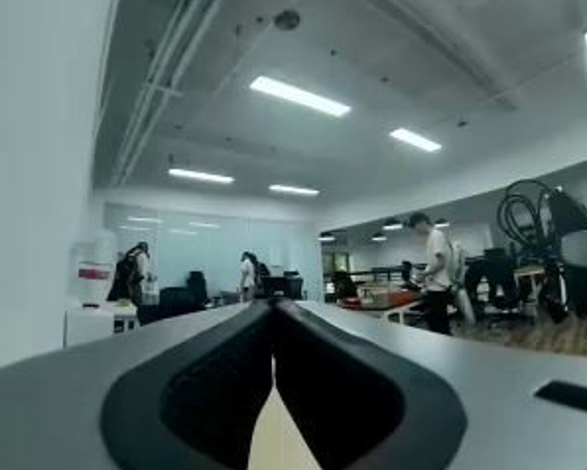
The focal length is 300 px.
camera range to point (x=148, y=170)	5.3 m
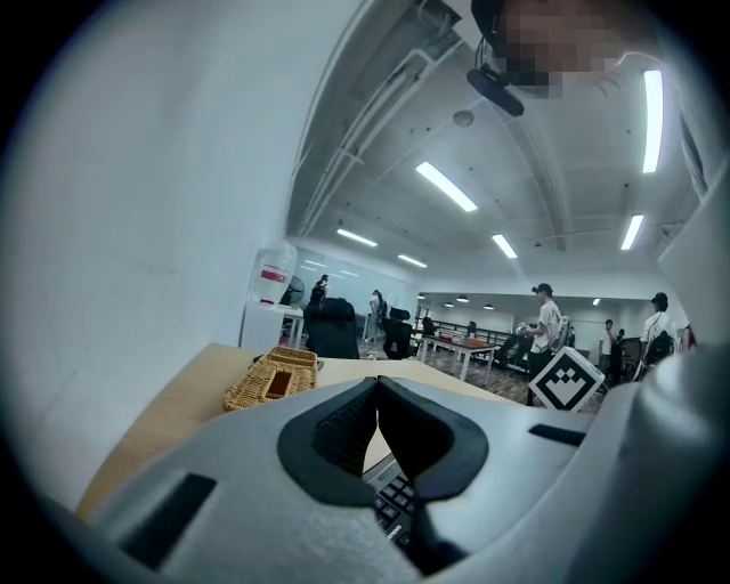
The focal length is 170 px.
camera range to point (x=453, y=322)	5.8 m
